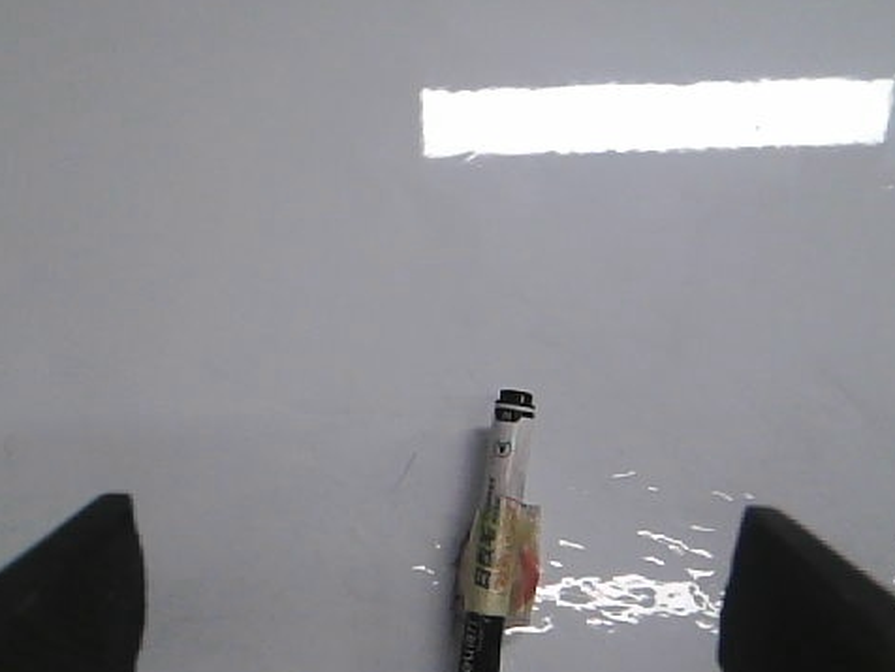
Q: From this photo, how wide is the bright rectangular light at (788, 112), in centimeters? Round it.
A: 3
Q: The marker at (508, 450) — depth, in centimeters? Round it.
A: 34
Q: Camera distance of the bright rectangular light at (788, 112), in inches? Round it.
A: 16
